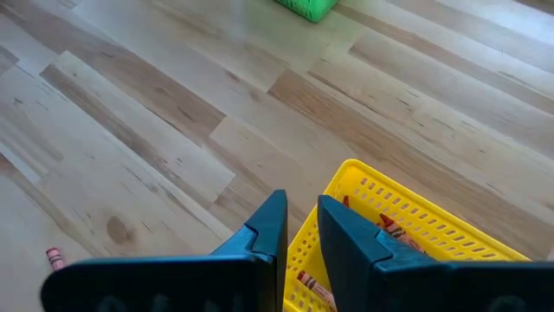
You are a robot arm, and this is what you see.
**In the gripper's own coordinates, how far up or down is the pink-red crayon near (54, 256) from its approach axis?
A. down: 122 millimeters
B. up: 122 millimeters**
A.

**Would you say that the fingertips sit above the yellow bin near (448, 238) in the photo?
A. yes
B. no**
A.

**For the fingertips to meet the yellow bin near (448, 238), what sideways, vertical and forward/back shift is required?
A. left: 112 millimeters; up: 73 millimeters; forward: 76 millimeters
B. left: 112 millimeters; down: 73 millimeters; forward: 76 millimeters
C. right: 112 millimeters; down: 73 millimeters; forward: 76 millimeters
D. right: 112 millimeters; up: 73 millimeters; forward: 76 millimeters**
C.

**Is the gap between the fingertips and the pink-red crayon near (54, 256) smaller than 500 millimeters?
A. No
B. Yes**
B.

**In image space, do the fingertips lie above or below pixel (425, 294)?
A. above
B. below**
A.

